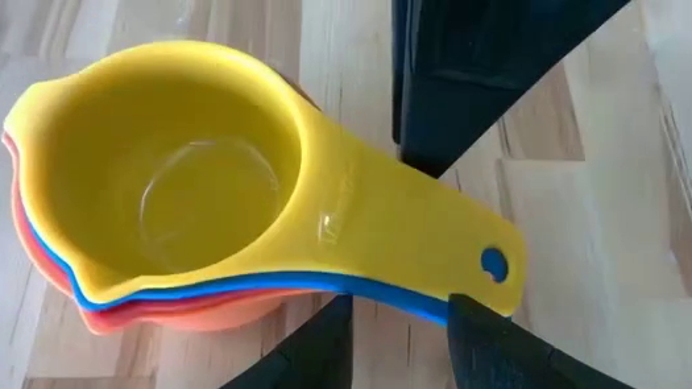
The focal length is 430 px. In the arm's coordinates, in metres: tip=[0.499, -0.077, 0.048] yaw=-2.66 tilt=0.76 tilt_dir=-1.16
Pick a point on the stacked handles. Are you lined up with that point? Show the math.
Stacked handles: at (471, 269)
Where the gripper would land if lowered straight down: (406, 315)
Gap right in the image: about 0.018 m
Gap up in the image: about 0.012 m
Image right, in the arm's axes = (cos(yaw), sin(yaw)) = (cos(-2.66), sin(-2.66)) = (-0.886, -0.463)
Image up, in the arm's axes = (-sin(yaw), cos(yaw)) = (0.463, -0.886)
Move = gap right * image right + gap up * image up = 0.018 * (-0.886, -0.463) + 0.012 * (0.463, -0.886) = (-0.010, -0.019) m
Target = tip + move = (0.499, -0.077) + (-0.010, -0.019) = (0.489, -0.096) m
Distance to move = sqrt((-0.010)^2 + (-0.019)^2) = 0.021 m
Lined up (within 0.02 m)? 0.021 >= 0.02, so no
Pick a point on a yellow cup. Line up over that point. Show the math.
Yellow cup: at (168, 172)
Where the gripper would land if lowered straight down: (406, 315)
Gap right in the image: about -0.073 m
Gap up in the image: about 0.048 m
Image right, in the arm's axes = (cos(yaw), sin(yaw)) = (cos(-2.66), sin(-2.66)) = (-0.886, -0.463)
Image up, in the arm's axes = (-sin(yaw), cos(yaw)) = (0.463, -0.886)
Move = gap right * image right + gap up * image up = -0.073 * (-0.886, -0.463) + 0.048 * (0.463, -0.886) = (0.087, -0.009) m
Target = tip + move = (0.499, -0.077) + (0.087, -0.009) = (0.586, -0.086) m
Distance to move = sqrt(0.087^2 + (-0.009)^2) = 0.087 m
Lined up to begin with (within 0.02 m)? 0.087 >= 0.02, so no
